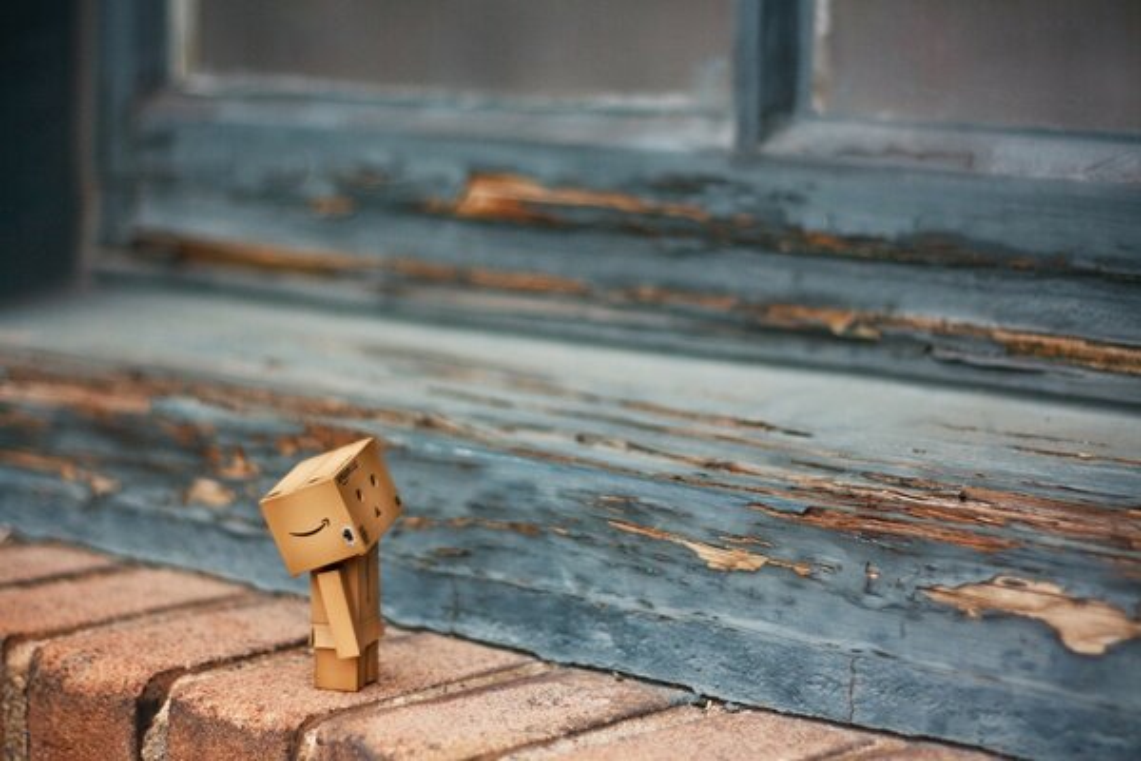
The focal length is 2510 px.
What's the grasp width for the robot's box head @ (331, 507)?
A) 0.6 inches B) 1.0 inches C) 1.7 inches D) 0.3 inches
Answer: C)
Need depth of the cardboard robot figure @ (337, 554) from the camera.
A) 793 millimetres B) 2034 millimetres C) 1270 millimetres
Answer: A)
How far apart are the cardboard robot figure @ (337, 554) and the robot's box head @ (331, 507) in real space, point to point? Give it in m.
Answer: 0.016 metres
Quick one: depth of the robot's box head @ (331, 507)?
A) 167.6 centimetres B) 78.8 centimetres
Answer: B)
